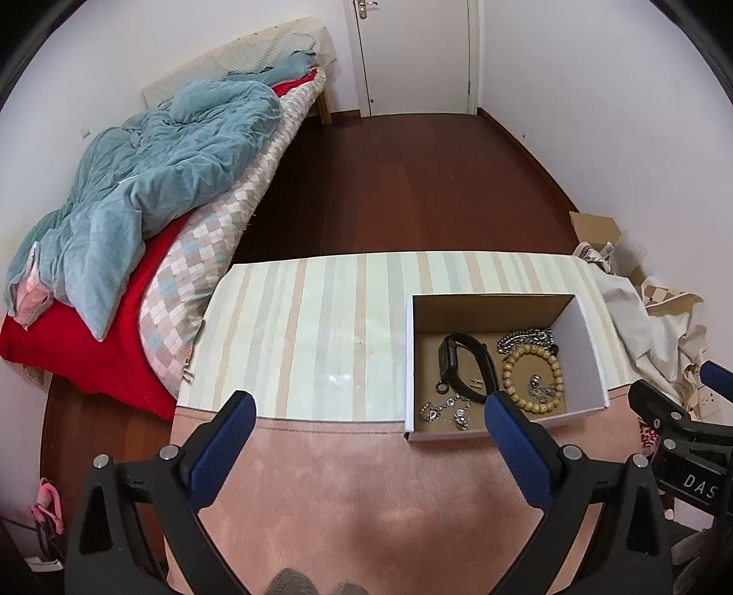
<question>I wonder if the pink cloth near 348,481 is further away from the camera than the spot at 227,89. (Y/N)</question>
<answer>N.</answer>
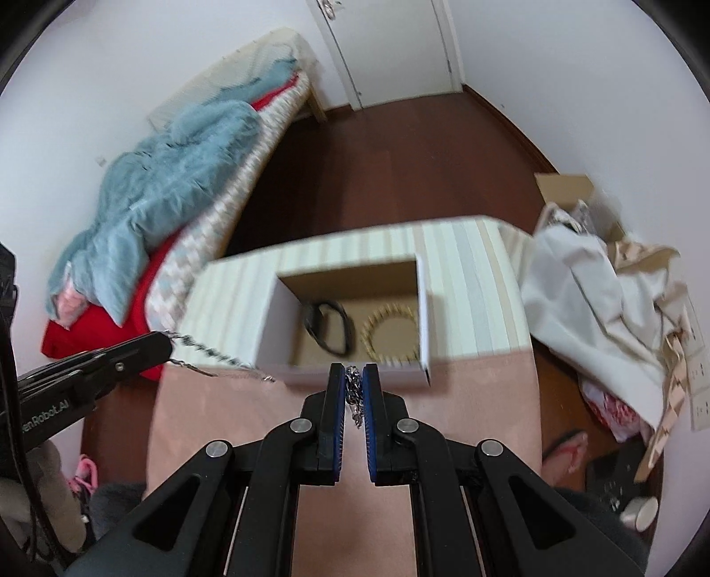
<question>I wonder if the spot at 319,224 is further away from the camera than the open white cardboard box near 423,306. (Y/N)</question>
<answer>Y.</answer>
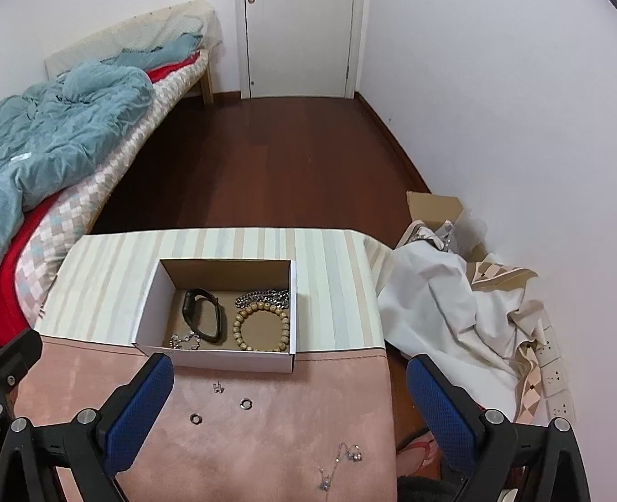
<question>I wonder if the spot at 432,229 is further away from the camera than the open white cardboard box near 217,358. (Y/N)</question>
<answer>Y.</answer>
